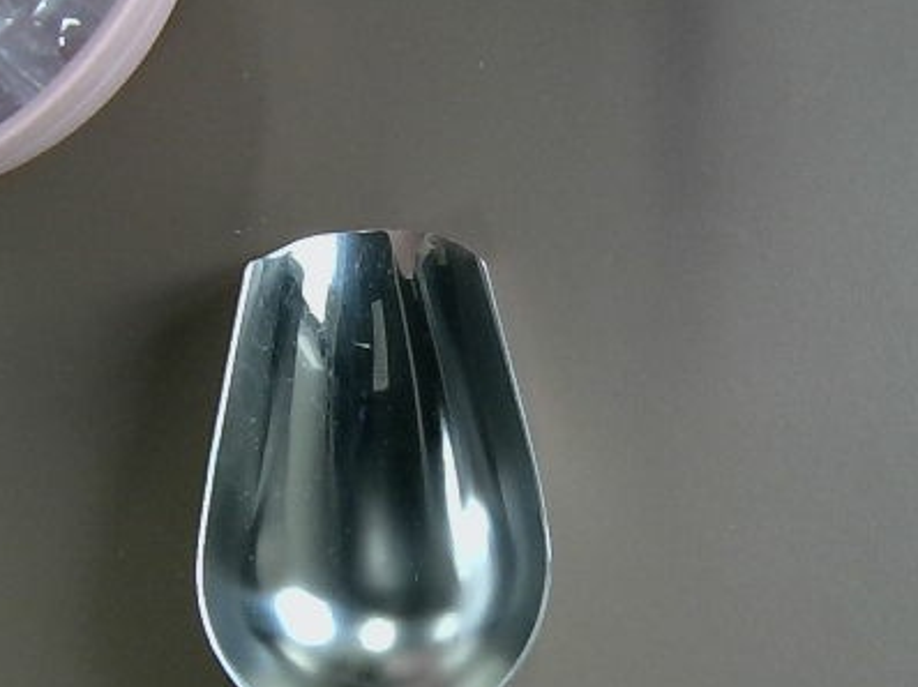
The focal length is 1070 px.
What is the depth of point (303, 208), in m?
0.326
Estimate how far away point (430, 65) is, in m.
0.322
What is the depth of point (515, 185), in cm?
32.4
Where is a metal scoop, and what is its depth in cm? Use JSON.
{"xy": [374, 549], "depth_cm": 30.8}
